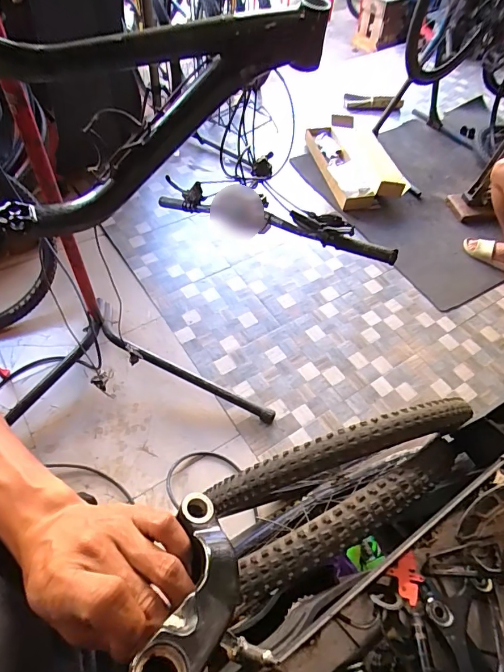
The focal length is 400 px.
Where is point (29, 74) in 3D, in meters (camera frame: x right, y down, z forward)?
(-0.318, -0.374, 0.579)

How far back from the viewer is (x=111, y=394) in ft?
4.758

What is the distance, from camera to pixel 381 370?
159.1 centimetres

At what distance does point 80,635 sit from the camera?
246 mm

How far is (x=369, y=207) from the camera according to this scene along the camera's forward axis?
2010mm

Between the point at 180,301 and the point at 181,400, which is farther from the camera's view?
the point at 180,301

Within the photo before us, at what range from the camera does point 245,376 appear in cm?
154.2

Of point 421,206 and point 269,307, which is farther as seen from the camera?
point 421,206

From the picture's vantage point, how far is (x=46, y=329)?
1572 millimetres

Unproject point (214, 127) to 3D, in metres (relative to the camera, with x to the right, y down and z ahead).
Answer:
(-0.210, -1.181, 2.291)

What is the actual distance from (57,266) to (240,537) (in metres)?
1.143

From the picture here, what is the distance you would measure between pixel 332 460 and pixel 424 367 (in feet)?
3.418

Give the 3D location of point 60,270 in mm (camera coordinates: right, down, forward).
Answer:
(-722, -247, 1526)

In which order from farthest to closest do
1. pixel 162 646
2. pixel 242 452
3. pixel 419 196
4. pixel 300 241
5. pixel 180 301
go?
pixel 419 196 → pixel 300 241 → pixel 180 301 → pixel 242 452 → pixel 162 646

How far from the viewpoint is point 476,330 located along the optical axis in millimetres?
1709

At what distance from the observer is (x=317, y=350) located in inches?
63.61

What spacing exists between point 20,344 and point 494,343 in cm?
189.1

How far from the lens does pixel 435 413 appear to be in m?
0.763

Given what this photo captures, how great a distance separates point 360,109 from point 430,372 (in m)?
1.727

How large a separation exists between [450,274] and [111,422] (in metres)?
1.563

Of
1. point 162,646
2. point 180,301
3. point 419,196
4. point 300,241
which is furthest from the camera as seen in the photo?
point 419,196

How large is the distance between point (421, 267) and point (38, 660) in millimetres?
1901
